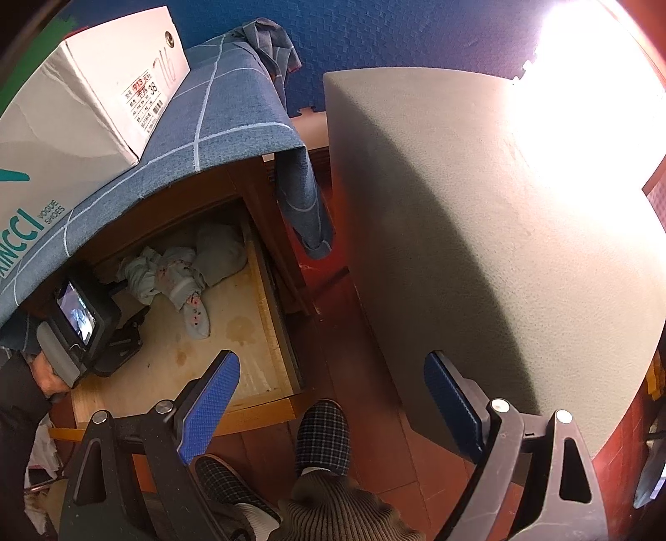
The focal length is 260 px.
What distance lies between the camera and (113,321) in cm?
18.2

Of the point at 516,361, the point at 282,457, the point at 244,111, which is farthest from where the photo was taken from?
the point at 282,457

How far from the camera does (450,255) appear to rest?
0.121m

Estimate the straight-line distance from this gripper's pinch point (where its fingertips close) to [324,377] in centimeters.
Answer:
39.2

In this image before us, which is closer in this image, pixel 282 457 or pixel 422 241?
pixel 422 241

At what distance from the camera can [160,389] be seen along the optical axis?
0.263 m

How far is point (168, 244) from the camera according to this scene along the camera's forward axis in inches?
13.43

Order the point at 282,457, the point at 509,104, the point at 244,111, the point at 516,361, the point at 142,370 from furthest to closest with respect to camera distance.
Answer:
the point at 282,457, the point at 142,370, the point at 509,104, the point at 244,111, the point at 516,361

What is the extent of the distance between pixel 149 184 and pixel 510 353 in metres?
0.193

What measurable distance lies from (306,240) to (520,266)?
16.8 centimetres

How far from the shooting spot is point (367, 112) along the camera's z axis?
0.500 ft

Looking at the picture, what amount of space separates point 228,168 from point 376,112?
0.114 meters

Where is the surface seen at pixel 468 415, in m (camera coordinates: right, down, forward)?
(0.044, 0.043, 0.065)

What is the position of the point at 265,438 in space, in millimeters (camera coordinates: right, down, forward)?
(-131, 319, 440)

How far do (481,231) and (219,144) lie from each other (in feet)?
0.448

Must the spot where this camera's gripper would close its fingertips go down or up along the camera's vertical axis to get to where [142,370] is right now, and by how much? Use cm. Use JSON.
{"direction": "down", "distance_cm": 8.8}

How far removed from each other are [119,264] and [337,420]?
1.545 feet

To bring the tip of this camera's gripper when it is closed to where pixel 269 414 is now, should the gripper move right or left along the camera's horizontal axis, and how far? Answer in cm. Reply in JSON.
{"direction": "left", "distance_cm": 3.8}

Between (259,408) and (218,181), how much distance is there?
162mm

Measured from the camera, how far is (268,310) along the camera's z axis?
0.737ft

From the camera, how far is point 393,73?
184 mm

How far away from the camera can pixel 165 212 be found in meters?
0.174

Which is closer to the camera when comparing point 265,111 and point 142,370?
point 265,111

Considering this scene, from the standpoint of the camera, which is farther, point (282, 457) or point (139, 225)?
point (282, 457)

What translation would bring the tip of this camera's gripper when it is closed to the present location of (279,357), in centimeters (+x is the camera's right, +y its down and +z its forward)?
(-4.3, 2.7, 7.7)

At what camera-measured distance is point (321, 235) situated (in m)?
0.229

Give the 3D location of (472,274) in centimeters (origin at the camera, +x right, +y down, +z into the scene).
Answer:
(6.6, -0.4, 10.6)
